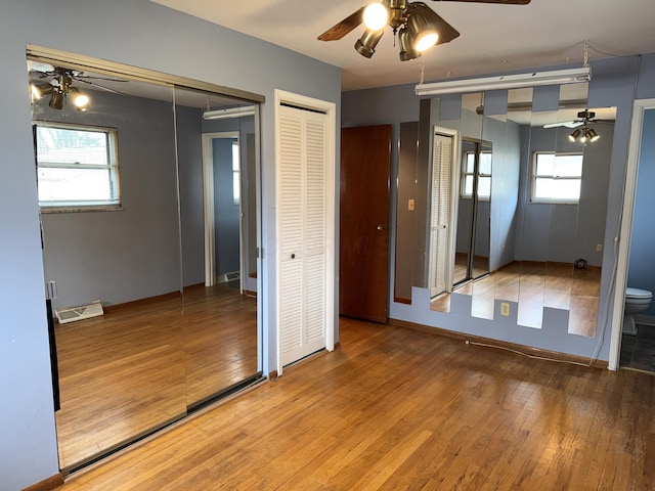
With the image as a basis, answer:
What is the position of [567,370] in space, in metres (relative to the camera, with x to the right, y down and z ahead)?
(1.93, 1.01, 3.53)

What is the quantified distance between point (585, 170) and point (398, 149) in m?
1.66

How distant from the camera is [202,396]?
2938mm

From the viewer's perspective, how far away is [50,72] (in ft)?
6.66

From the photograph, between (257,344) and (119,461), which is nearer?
(119,461)

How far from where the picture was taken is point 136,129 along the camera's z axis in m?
2.52

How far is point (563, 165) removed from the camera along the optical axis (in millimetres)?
3582

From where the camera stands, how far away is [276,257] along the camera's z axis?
328 cm

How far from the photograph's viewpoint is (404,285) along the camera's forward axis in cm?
454

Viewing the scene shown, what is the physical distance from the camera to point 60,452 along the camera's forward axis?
2.22 metres

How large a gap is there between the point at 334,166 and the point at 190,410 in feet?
7.10

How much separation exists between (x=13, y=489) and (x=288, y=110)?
107 inches

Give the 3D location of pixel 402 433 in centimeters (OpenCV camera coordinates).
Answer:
(45, 112, 262)

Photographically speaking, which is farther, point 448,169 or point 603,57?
point 448,169

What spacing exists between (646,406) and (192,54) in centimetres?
368

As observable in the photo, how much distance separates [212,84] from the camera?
8.93ft

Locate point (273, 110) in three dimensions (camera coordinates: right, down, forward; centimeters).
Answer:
(-38, -96, 314)

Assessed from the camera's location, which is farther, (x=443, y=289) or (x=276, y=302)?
(x=443, y=289)

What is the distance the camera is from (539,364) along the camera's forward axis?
366 cm

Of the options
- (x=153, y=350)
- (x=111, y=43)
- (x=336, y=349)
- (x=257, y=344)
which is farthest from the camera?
(x=336, y=349)

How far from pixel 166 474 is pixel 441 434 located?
1.54 metres

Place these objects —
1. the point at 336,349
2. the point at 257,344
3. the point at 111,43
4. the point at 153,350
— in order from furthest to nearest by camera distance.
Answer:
the point at 336,349
the point at 257,344
the point at 153,350
the point at 111,43

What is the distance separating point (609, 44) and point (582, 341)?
7.44ft
